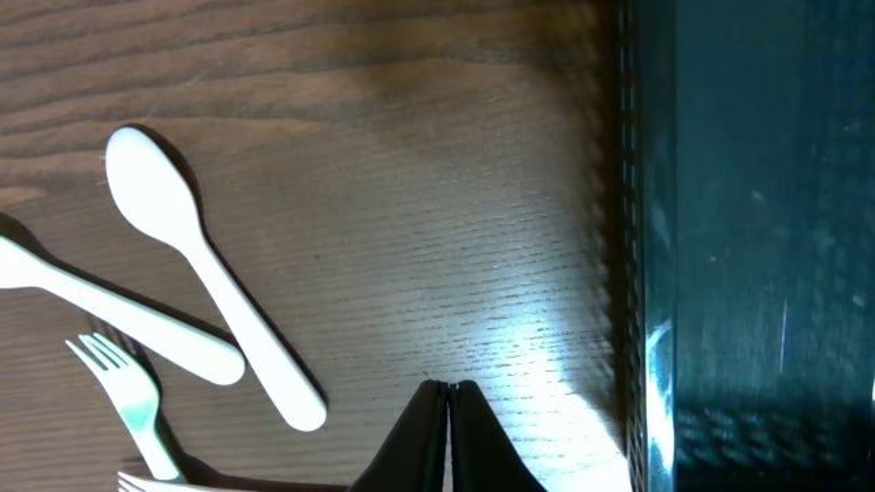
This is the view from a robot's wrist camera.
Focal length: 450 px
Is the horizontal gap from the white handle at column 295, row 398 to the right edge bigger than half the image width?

yes

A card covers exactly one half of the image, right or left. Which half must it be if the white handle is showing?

right

